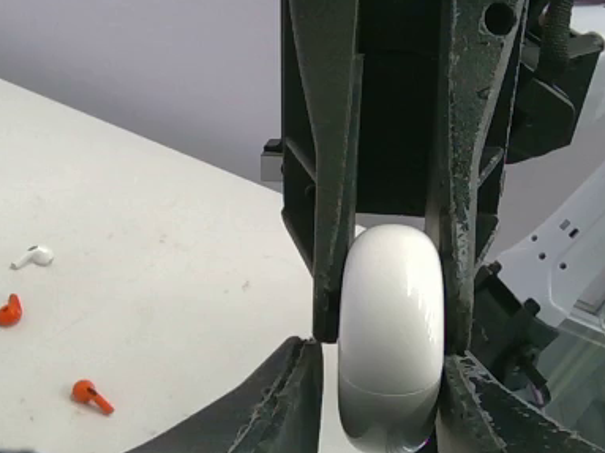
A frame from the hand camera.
Measured from the camera, is the spot at pixel (256, 234) farther than the spot at pixel (362, 389)? True or false? True.
Check: the spot at pixel (135, 16) nearer than 2 m to camera? True or false? True.
Next, the distance between the spot at pixel (256, 234) and the spot at pixel (362, 389). (Unit: m) No need to be exact. 0.58 m.
